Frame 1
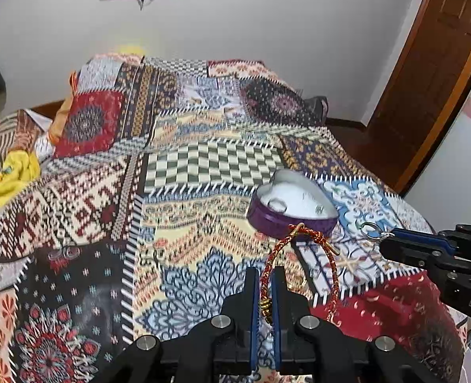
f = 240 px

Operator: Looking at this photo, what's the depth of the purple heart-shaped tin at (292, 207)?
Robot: From the lens, the purple heart-shaped tin at (292, 207) is about 27.1 centimeters away.
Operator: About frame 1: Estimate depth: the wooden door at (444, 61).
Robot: Relative to the camera, the wooden door at (444, 61) sits at a depth of 112.9 centimeters.
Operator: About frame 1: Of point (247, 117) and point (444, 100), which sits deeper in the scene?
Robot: Between point (247, 117) and point (444, 100), the object deeper in the scene is point (444, 100).
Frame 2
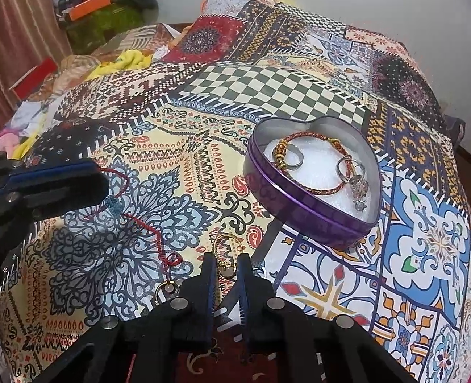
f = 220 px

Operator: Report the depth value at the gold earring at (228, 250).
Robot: The photo places the gold earring at (228, 250) at a depth of 12.8 centimeters.
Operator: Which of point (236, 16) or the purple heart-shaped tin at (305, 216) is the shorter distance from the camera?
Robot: Of point (236, 16) and the purple heart-shaped tin at (305, 216), the lower depth value goes to the purple heart-shaped tin at (305, 216).
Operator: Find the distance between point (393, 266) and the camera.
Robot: Point (393, 266) lies at roughly 12.9 centimeters from the camera.
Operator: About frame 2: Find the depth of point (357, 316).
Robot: Judging by eye, point (357, 316) is 10.1 centimeters from the camera.
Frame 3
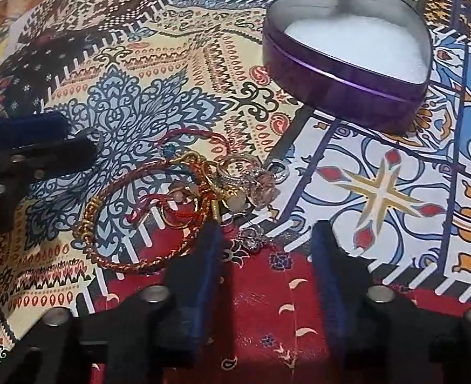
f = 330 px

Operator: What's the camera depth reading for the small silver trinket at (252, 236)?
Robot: Seen from the camera, the small silver trinket at (252, 236) lies at a depth of 13.4 centimeters.
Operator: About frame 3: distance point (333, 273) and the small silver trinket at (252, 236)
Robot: Going straight from point (333, 273) to the small silver trinket at (252, 236) covers 4.8 centimeters.
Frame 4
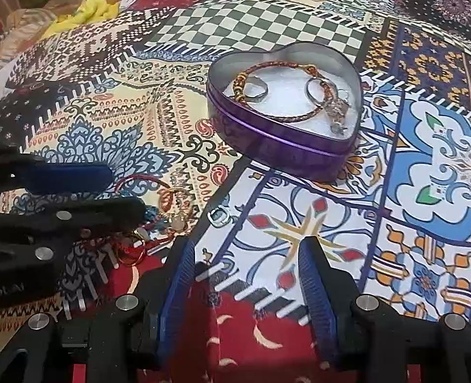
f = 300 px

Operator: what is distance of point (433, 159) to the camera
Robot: Along the camera's viewing axis, point (433, 159) is 17.5 centimeters out.
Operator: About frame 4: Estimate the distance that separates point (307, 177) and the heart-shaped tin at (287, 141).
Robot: The direct distance between point (307, 177) and the heart-shaped tin at (287, 141) works out to 2.9 centimeters.
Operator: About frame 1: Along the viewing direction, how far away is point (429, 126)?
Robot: Seen from the camera, point (429, 126) lies at a depth of 137.9 centimeters.
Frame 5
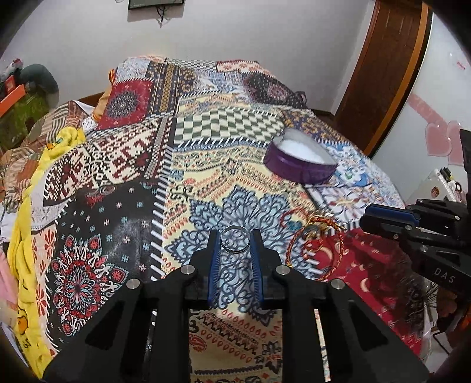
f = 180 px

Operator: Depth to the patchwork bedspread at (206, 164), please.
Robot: The patchwork bedspread at (206, 164) lies at roughly 23.1 centimeters from the camera.
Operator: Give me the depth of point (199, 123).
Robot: From the viewpoint of this photo, point (199, 123) is 27.9 centimeters away.
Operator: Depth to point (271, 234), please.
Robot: Point (271, 234) sits 16.5 centimeters from the camera.
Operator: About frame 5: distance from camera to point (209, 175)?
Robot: Relative to the camera, point (209, 175) sits at a depth of 21.8 centimeters.
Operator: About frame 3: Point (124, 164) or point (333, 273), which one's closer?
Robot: Of point (124, 164) and point (333, 273), the one nearer the lens is point (333, 273).
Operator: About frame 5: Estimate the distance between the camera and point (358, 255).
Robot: Point (358, 255) is at a depth of 14.6 centimeters.
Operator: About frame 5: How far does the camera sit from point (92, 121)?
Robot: The camera sees point (92, 121) at a depth of 43.4 centimeters.
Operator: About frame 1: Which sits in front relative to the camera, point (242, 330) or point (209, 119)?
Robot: Of point (242, 330) and point (209, 119), the lower depth value goes to point (242, 330).
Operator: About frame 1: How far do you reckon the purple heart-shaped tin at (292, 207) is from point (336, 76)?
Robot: A string stretched from the purple heart-shaped tin at (292, 207) to point (336, 76) would measure 188.6 centimeters.
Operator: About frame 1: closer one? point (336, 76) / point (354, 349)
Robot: For point (336, 76) versus point (354, 349), closer to the camera is point (354, 349).
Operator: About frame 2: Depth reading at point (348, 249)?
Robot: Point (348, 249) lies at roughly 13.8 centimeters from the camera.
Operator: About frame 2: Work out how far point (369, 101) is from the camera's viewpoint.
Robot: Point (369, 101) has a depth from the camera of 24.0 centimeters.
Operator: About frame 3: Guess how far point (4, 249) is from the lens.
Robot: The range from the camera to point (4, 249) is 15.4 centimeters.
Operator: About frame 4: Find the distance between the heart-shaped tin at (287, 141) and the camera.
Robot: The depth of the heart-shaped tin at (287, 141) is 15.6 centimeters.
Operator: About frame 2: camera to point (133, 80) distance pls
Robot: Measured from the camera, point (133, 80) is 25.3 centimeters away.
